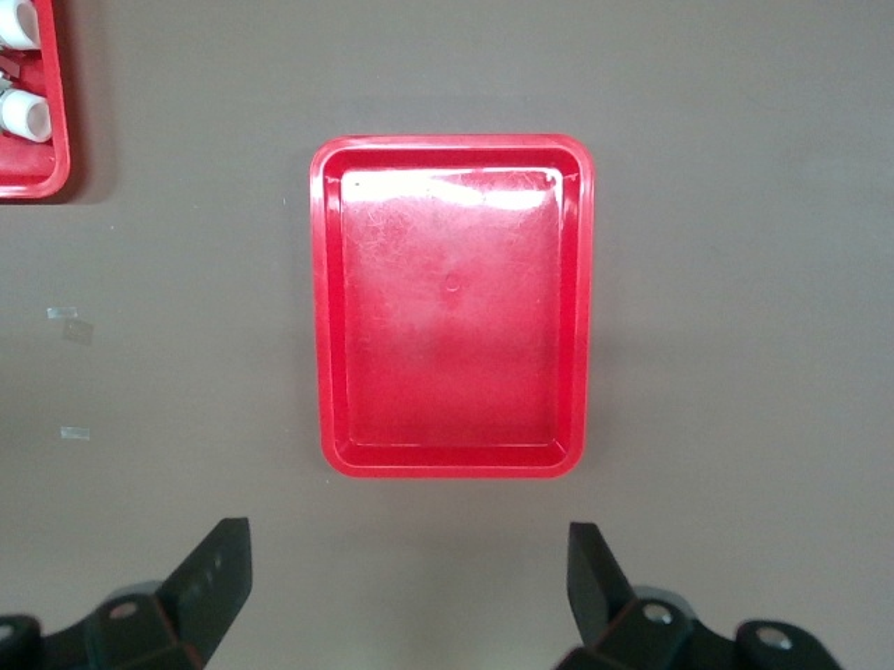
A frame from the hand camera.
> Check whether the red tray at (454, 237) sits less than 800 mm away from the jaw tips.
yes
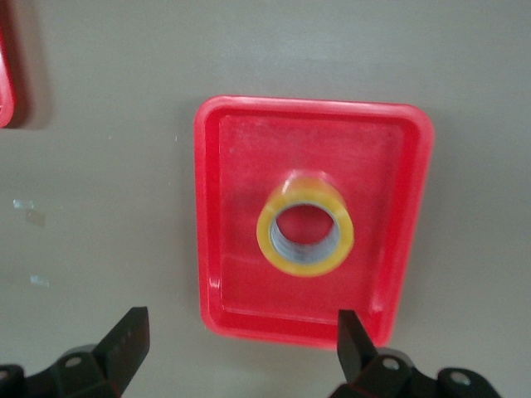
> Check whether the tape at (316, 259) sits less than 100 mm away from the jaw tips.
no
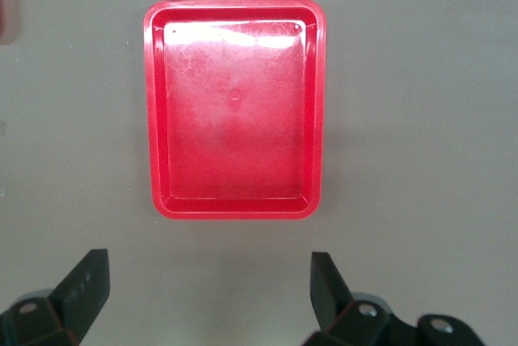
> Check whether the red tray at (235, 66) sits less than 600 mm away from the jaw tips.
yes
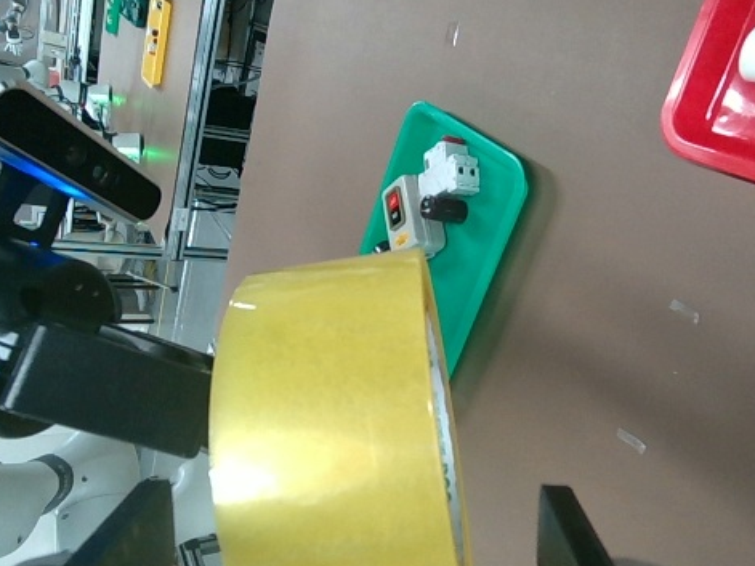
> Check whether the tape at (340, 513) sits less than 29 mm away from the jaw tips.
no
